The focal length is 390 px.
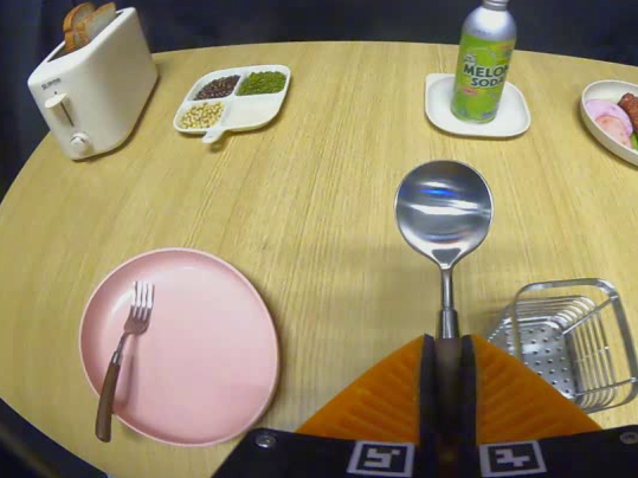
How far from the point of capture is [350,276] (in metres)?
0.34

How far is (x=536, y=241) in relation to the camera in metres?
0.32

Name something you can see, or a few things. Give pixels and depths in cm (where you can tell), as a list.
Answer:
- table (345, 215): 37.3 cm
- pink plate (203, 357): 31.2 cm
- fork (120, 357)
- soda bottle (484, 56): 32.8 cm
- steel spoon (444, 213): 17.0 cm
- white toaster (92, 82)

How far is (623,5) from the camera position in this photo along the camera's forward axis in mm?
408

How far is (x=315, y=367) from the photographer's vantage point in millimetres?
296

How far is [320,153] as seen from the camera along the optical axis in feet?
1.41

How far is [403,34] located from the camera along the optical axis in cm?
62.5

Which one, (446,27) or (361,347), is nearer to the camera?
(361,347)

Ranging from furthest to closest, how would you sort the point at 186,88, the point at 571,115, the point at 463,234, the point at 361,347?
the point at 186,88
the point at 571,115
the point at 361,347
the point at 463,234

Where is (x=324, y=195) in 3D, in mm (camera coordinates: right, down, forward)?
(5, -49, 392)

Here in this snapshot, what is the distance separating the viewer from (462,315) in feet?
0.97

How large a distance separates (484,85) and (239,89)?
1.082 feet

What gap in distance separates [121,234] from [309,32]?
564mm

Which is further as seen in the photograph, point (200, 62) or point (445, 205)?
point (200, 62)

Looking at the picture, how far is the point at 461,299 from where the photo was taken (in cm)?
30.2

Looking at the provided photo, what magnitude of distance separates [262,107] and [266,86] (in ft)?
0.16

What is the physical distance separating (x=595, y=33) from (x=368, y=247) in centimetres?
64.9

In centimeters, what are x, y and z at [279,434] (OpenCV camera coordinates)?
(-1.4, 5.3, 8.2)
